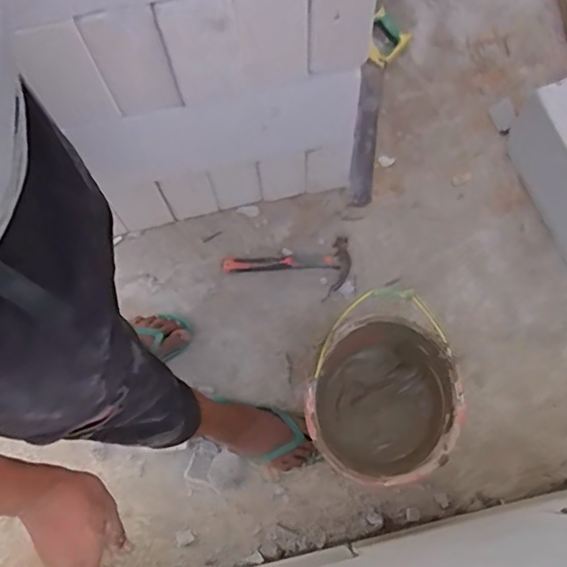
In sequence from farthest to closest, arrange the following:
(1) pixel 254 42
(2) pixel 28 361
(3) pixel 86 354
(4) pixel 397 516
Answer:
(4) pixel 397 516
(1) pixel 254 42
(3) pixel 86 354
(2) pixel 28 361

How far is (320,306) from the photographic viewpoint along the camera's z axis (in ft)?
3.942

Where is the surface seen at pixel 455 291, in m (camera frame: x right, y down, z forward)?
(0.378, 0.018, 1.236)

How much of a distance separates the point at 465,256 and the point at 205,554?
0.811 m

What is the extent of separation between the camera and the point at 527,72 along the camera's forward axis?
53.09 inches

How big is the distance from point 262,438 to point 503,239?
2.192 feet

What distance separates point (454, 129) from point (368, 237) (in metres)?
0.345

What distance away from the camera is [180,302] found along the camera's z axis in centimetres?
123.5

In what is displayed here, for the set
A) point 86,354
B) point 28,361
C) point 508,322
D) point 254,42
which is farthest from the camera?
point 508,322

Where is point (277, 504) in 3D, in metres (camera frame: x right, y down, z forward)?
(-0.012, 0.427, 1.092)

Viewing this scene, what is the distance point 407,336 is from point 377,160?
1.475 ft

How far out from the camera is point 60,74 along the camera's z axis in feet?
2.653

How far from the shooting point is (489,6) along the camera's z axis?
4.754 ft

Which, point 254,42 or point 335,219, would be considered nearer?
point 254,42

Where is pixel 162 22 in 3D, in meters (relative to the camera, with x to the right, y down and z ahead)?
(-0.157, -0.340, 0.772)

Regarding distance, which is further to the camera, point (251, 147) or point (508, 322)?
point (508, 322)

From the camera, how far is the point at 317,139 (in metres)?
1.073

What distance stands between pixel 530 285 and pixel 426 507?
51.3 centimetres

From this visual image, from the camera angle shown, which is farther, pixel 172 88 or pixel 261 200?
pixel 261 200

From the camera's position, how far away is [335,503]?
1091 millimetres

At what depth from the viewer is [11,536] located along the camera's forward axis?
110.7 cm

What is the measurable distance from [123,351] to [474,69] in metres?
1.093

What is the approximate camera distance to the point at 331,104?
0.987m
